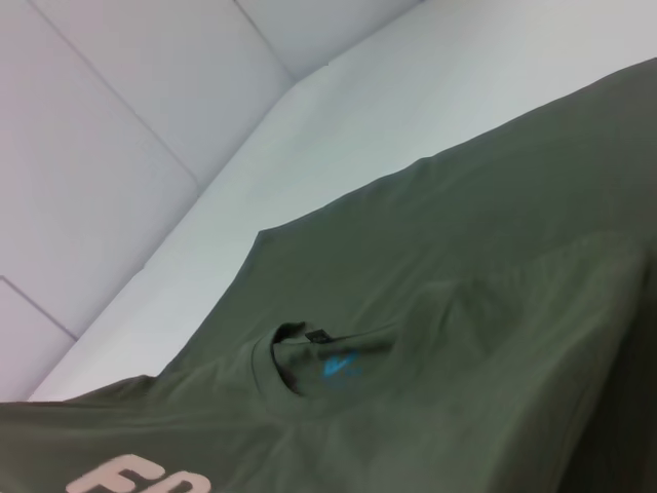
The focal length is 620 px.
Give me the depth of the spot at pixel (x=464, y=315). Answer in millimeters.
362 millimeters
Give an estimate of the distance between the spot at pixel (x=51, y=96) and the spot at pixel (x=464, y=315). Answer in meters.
0.923 meters
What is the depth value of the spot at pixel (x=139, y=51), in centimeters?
117.8 centimeters
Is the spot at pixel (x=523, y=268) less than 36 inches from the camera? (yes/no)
yes
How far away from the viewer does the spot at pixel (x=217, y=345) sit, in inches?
22.9 inches
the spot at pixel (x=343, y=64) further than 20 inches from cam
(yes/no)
yes
